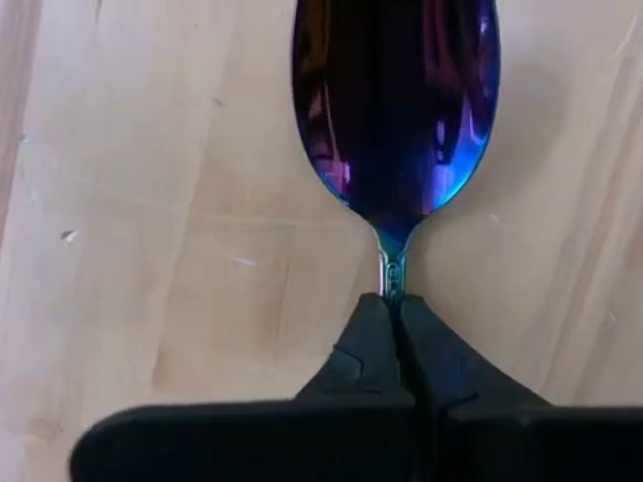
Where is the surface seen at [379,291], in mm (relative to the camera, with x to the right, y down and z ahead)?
(14, 12, 101)

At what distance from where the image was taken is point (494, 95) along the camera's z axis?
84 millimetres

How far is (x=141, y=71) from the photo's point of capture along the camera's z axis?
9.8 centimetres

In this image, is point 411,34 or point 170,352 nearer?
point 411,34

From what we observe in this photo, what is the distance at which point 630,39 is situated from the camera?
0.086m

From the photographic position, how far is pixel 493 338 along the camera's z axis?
100 mm

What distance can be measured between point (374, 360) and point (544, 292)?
51 mm

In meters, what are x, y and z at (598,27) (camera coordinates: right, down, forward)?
(0.059, -0.045, 0.086)

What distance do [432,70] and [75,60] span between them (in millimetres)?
77

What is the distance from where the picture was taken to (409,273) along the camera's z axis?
9.9 cm

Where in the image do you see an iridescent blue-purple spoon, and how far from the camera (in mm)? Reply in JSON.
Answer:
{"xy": [394, 107], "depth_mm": 88}

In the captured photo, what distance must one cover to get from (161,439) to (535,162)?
0.089 metres

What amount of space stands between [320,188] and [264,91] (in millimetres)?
24

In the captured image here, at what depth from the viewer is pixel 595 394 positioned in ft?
0.328

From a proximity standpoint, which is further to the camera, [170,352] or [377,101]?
[170,352]

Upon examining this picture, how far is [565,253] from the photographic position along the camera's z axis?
0.095 metres

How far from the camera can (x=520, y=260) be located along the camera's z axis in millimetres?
96
